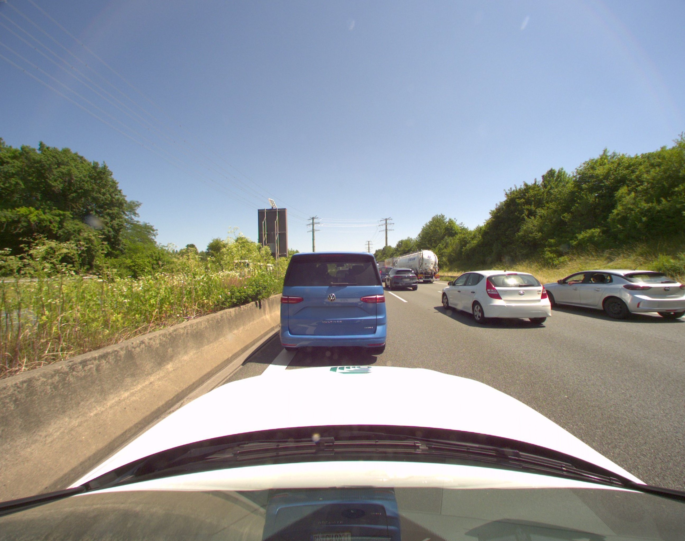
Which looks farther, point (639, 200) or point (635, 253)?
point (639, 200)

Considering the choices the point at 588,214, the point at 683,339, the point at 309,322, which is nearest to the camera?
the point at 309,322

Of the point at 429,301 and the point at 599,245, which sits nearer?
the point at 429,301

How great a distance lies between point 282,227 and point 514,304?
29.2 feet

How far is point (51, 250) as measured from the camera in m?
2.24

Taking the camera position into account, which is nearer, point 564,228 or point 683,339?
point 683,339

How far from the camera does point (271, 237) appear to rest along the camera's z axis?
36.7 ft

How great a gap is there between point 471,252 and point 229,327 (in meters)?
43.0

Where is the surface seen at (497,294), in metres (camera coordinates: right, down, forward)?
(3.87, 0.64, 6.59)

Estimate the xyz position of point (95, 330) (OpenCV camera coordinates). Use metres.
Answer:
(-2.81, 0.68, 2.86)

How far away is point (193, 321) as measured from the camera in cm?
383

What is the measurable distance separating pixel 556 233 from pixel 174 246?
3486 cm

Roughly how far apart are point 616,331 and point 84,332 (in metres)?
9.64

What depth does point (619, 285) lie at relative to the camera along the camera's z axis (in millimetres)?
7499

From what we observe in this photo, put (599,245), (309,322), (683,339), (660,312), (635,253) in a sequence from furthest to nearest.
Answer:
(599,245), (635,253), (660,312), (683,339), (309,322)

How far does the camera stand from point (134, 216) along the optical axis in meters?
59.1

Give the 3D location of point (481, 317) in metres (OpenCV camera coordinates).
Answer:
(3.67, 1.31, 7.01)

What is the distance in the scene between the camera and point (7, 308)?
7.87 ft

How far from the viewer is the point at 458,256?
2041 inches

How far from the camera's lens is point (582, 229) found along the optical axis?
2419 centimetres

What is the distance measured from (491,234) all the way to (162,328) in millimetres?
41346

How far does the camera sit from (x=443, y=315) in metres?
8.37

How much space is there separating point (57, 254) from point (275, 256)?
29.2ft
